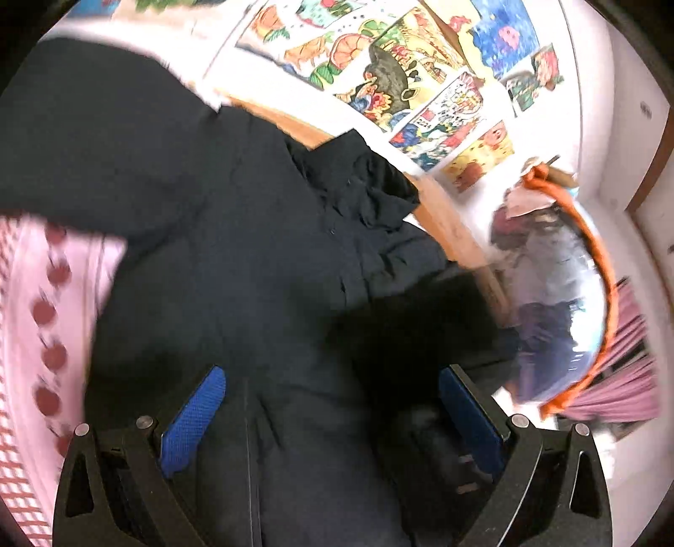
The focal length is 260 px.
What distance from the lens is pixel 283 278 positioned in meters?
0.220

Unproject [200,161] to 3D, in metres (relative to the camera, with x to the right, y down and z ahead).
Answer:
(-0.116, -0.116, 0.187)

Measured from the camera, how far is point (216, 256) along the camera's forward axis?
18.7 centimetres

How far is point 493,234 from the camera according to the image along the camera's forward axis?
709 mm

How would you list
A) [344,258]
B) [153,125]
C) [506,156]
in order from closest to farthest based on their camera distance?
[153,125]
[344,258]
[506,156]

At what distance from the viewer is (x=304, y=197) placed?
29.8 centimetres

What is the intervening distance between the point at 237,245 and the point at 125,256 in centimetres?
9.3

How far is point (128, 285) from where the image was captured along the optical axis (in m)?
0.136

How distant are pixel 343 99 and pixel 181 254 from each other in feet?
1.976

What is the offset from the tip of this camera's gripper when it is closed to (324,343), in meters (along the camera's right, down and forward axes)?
(-0.007, 0.008, 0.093)

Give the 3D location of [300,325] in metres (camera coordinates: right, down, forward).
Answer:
(-0.027, 0.026, 0.214)

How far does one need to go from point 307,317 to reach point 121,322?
0.148 m

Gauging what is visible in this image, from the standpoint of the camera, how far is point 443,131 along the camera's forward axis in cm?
70.6

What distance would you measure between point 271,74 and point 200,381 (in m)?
0.616

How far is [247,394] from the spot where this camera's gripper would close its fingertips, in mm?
75

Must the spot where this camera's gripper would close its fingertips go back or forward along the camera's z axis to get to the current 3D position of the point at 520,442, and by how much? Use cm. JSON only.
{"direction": "back", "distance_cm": 7.7}

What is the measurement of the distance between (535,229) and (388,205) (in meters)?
0.448

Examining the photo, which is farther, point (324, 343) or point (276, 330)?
point (324, 343)

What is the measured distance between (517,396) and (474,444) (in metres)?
0.672

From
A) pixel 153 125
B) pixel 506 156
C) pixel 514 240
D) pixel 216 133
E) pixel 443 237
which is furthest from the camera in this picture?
pixel 506 156

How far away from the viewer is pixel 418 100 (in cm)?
57.1

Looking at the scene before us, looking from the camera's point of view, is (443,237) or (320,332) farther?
(443,237)

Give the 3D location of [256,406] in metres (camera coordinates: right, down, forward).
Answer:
(-0.053, 0.077, 0.162)

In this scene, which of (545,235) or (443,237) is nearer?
(545,235)

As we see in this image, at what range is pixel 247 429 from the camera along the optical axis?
14.7 centimetres

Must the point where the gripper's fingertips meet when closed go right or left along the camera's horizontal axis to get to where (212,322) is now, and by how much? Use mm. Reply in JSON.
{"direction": "left", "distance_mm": 85}

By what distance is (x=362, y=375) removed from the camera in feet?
0.760
